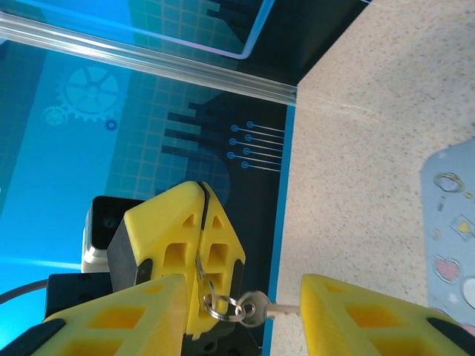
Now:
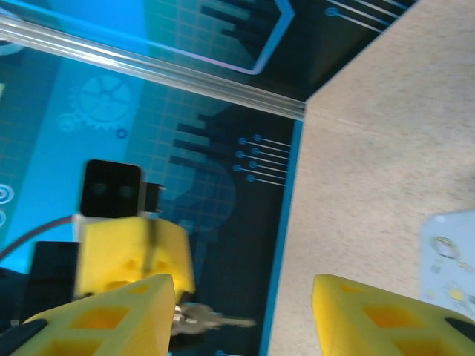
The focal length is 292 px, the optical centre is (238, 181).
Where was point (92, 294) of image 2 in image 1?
moved
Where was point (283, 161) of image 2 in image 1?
[277, 146]
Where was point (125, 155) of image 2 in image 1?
[115, 146]
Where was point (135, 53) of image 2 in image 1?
[121, 42]
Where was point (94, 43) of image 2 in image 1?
[78, 34]
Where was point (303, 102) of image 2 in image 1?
[295, 87]
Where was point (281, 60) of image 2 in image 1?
[269, 41]
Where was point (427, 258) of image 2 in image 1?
[430, 198]
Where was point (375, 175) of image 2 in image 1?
[370, 142]
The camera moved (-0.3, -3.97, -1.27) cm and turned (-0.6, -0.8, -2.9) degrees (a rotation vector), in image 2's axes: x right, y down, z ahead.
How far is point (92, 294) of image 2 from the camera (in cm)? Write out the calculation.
In image 1: it moved, so can't triangulate
Depth by eye ≈ 12.1 cm
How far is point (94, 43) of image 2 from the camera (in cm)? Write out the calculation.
In image 1: (78, 34)
Lens distortion: small
With the camera's turn undone = (78, 34) rotated by (0.6, 0.8, 2.9) degrees = (90, 23)
Parallax in y = 23 - 43 = -20 px
Pixels from centre = 23 - 181 = -158 px
Depth = (focal length × move down - pixels from centre × move ahead) / parallax = (292 × (-3.97) - (-158) × (-1.27)) / (-20) = (-1159.24 - 200.66) / (-20) = -1359.9 / (-20) = 68.0 cm
